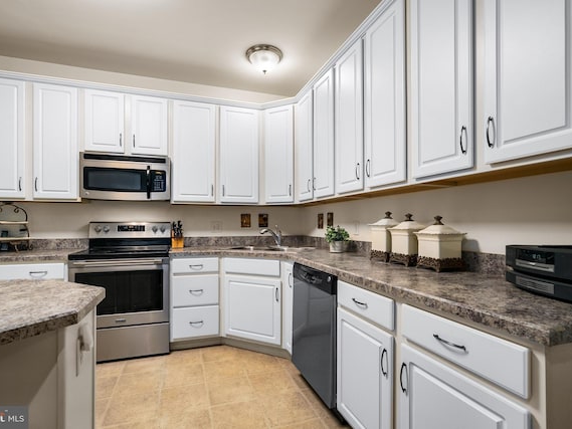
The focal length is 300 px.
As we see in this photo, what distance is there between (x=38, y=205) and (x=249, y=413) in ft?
8.72

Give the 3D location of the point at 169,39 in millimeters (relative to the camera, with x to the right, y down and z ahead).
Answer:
(-978, -1464, 2517)

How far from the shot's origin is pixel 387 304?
4.19 ft

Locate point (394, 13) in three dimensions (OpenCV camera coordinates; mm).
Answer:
(586, -1087, 1649)

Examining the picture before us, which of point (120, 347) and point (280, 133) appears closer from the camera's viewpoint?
point (120, 347)

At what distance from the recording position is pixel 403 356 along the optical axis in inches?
47.4

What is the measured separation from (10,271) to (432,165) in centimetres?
295

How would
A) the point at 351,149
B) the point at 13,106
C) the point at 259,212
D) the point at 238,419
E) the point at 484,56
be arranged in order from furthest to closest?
1. the point at 259,212
2. the point at 13,106
3. the point at 351,149
4. the point at 238,419
5. the point at 484,56

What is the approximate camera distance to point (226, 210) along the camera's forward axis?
3.36 m

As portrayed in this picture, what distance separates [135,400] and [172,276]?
0.96 metres

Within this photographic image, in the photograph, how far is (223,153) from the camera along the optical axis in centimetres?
303

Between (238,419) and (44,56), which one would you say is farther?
(44,56)

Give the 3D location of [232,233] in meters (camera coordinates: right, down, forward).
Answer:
(-0.60, 0.21, 3.37)

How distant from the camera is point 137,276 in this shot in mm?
2539

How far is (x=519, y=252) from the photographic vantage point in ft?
3.63

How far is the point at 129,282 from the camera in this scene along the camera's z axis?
8.26 ft

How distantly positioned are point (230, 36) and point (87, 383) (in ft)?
8.28

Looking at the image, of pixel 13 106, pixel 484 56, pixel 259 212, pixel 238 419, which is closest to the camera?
pixel 484 56

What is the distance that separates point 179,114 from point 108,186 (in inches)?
37.1

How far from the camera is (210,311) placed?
2720mm

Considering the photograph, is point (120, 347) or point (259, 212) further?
point (259, 212)

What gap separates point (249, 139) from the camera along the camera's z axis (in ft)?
10.2

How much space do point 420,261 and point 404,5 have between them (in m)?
1.34
